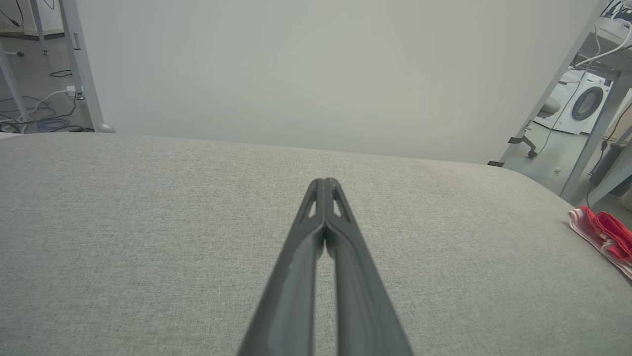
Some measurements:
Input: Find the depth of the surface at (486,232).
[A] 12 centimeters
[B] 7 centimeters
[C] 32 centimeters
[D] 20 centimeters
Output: C
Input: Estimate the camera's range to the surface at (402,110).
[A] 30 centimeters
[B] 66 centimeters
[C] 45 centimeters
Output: B
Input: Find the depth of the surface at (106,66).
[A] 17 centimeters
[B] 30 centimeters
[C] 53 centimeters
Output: C
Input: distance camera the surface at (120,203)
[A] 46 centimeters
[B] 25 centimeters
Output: B
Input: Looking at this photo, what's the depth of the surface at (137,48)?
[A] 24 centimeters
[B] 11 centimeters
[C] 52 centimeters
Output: C
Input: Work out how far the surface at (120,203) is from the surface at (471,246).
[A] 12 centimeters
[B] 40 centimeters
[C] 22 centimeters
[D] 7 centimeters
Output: B
